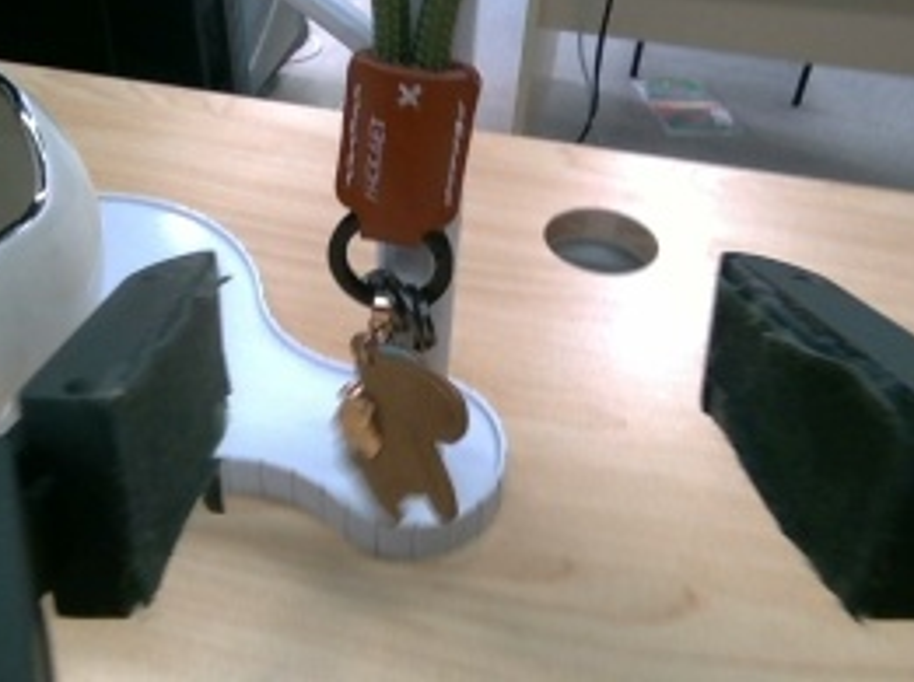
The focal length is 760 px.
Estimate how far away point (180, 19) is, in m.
1.374
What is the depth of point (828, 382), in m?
0.075
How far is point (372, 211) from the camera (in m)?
0.148
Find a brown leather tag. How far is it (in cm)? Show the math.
Pixel: (407, 106)
Endpoints: (395, 243), (414, 72)
Size in pixels = √((414 - 395)² + (243 - 72)²) = 172 px
Physical size ≈ 3.3 cm
Depth = focal length · physical size / size in pixels = 760 · 3.3 / 172 = 14.6 cm
